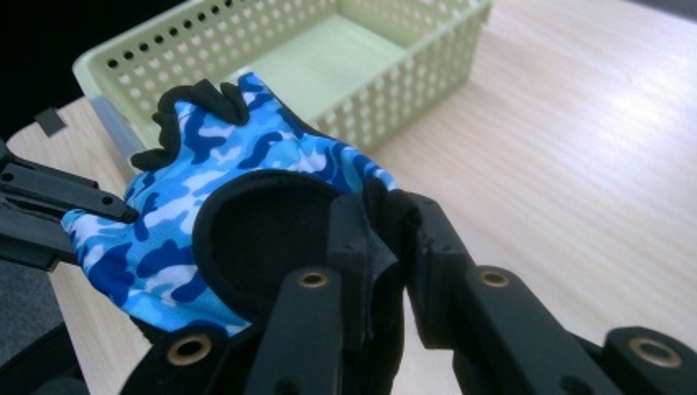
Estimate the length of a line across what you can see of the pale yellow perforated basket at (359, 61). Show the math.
Actual span ≈ 33.2 cm
Edges: (78, 79), (467, 71)
Apparent span = sqrt((467 - 78)^2 + (79 - 71)^2) = 389 px
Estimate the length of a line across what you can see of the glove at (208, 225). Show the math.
Actual span ≈ 7.0 cm
Edges: (134, 317), (296, 118)
Apparent span = sqrt((296 - 134)^2 + (317 - 118)^2) = 257 px
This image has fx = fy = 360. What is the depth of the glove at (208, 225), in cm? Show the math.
Distance = focal length * actual span / apparent span = 360 * 7.0 / 257 = 9.8 cm
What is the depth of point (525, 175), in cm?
27.8
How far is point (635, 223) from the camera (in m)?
0.246
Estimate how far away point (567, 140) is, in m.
0.290
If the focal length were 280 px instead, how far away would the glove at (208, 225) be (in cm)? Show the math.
Distance = focal length * actual span / apparent span = 280 * 7.0 / 257 = 7.6 cm
